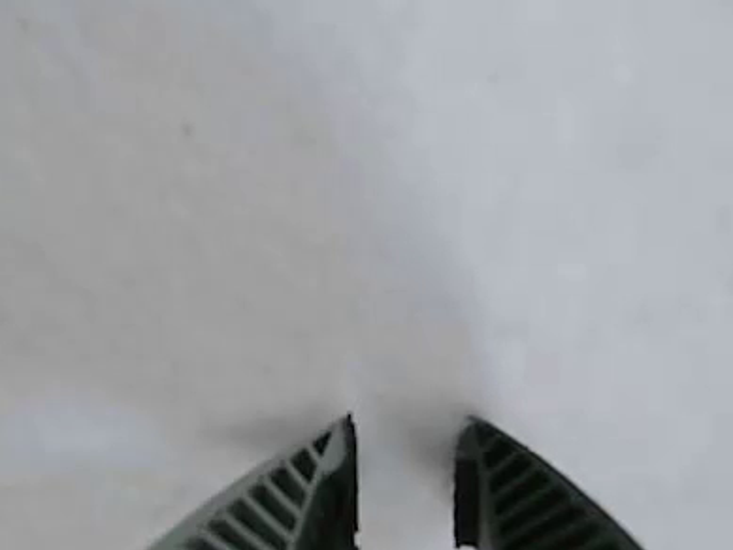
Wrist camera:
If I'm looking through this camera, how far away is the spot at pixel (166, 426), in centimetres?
Somewhere near 12.6cm.
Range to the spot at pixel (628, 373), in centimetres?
Close to 12.1cm.
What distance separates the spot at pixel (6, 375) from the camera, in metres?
Depth: 0.125m.
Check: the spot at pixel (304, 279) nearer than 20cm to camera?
Yes.
